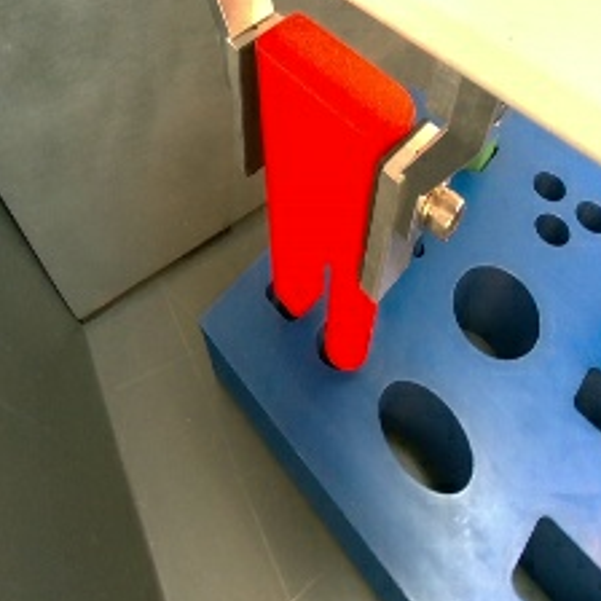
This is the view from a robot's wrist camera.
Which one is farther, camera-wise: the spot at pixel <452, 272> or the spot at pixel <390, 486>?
spot at pixel <452, 272>
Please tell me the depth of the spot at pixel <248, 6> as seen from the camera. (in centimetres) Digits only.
13.1
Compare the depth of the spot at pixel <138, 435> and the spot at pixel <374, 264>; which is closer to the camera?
spot at pixel <374, 264>
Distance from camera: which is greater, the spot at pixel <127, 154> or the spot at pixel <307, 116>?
spot at pixel <127, 154>
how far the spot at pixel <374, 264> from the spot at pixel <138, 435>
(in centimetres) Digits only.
17.6
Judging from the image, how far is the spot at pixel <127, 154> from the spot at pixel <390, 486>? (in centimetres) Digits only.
21.8
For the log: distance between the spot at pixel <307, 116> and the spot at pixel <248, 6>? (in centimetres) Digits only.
3.5
